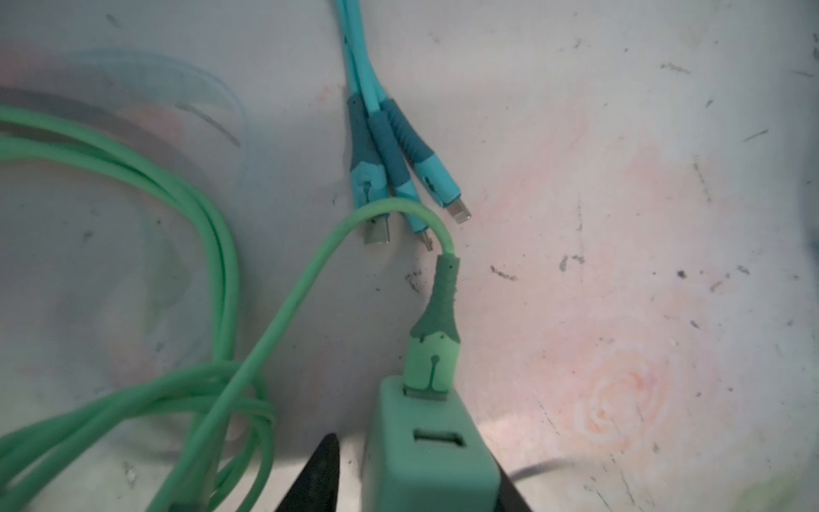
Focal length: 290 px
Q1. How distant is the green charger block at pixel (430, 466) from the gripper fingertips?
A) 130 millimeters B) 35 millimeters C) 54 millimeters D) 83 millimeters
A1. B

